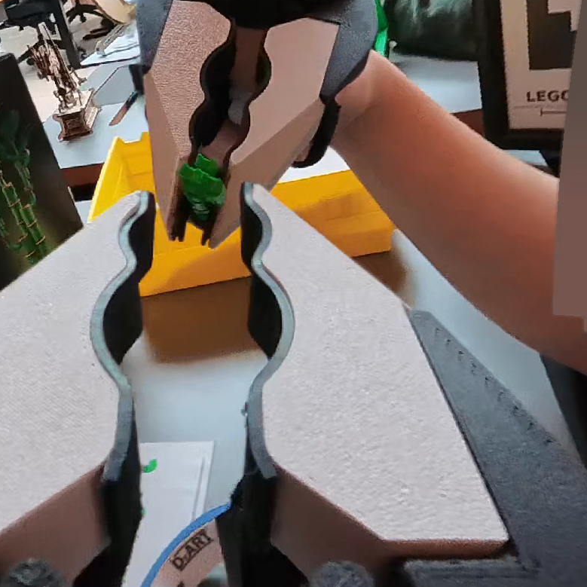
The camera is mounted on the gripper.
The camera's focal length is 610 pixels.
* **measured distance the spot at x=205, y=10 to the spot at x=6, y=160 (cm):** 30.6
* **the spot at x=6, y=160 depth beyond the spot at x=404, y=454 (cm):** 37.5
* **farther object (the spot at x=252, y=47 | the spot at x=35, y=489):** spot at x=252, y=47
* **distance the spot at x=404, y=454 to the spot at x=90, y=362 (cm):** 4.3
* **closest to lens, the spot at x=90, y=362 or the spot at x=205, y=10:** spot at x=90, y=362
* **distance from camera to the spot at x=343, y=350 (cm):** 9.0
